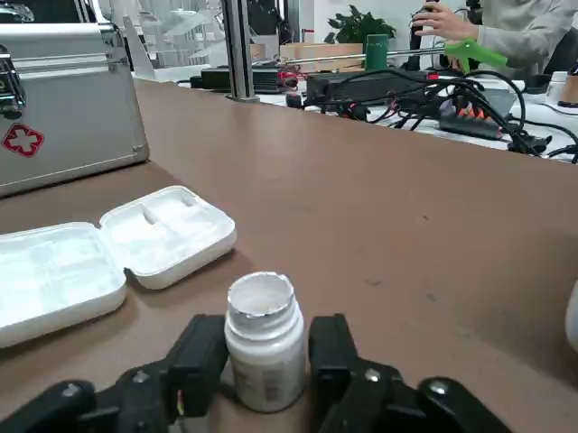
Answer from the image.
Determine whether the small white medicine bottle seen at column 264, row 346 is wider than 7 centimeters. Yes or no? No
What is the distance between the small white medicine bottle seen at column 264, row 346 and the white medicine box seen at column 109, row 248, measured point to point (cm)? 16.7
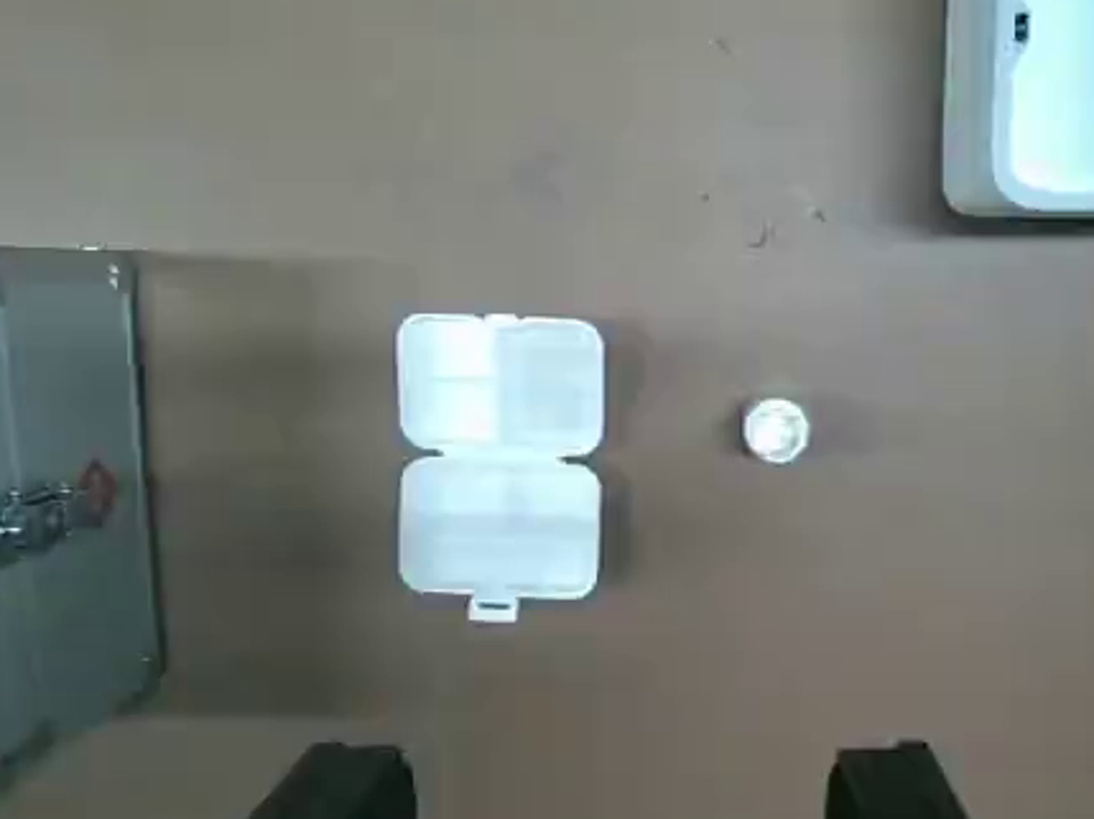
Determine whether the bottle seen at column 776, row 429 is wider than 5 centimeters. Yes or no? No
